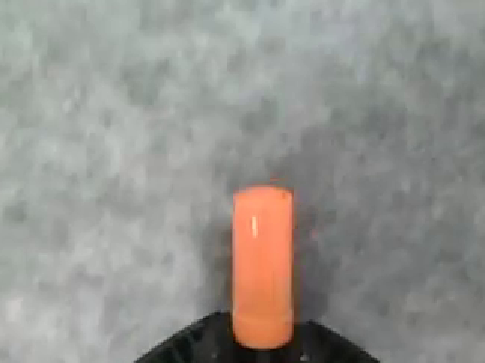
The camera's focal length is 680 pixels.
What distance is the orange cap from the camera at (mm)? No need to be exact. 112
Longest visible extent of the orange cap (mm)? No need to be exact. 27
